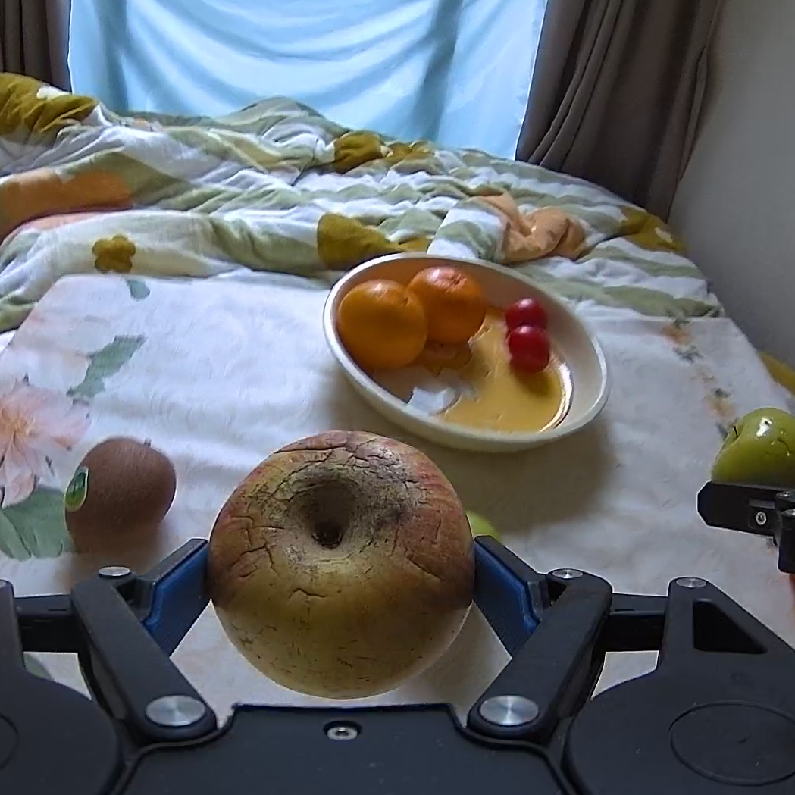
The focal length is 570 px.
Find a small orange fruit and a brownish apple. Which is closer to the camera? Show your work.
Small orange fruit: at (381, 319), depth ≈ 33.5 cm
Brownish apple: at (339, 558), depth ≈ 11.5 cm
Depths: 11.5 < 33.5
Closer: brownish apple
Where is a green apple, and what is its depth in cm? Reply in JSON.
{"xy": [768, 446], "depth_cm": 17.7}
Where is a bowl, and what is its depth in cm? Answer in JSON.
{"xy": [503, 285], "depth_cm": 42.5}
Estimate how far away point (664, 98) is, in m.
1.11
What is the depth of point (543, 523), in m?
0.30
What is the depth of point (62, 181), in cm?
78.6
